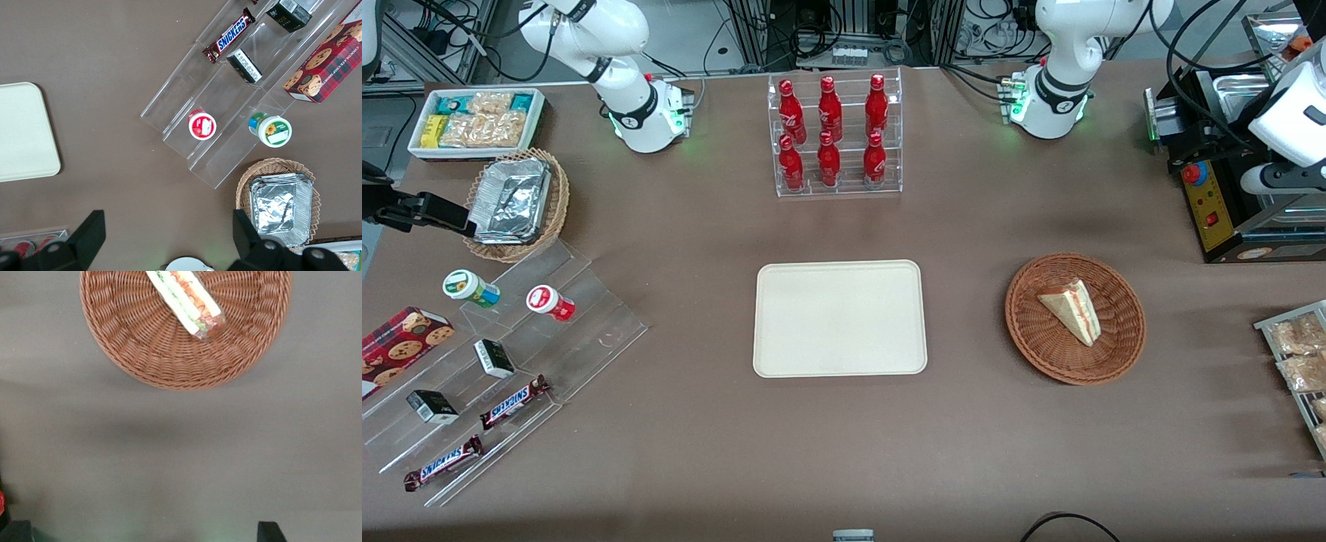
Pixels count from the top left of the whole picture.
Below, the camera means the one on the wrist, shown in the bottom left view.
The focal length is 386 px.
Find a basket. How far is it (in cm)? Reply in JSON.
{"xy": [123, 330], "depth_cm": 59.5}
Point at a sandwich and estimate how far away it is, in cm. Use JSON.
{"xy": [186, 290], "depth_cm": 49.6}
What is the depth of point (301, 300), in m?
0.587
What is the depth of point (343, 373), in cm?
62.1
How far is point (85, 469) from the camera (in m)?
0.693
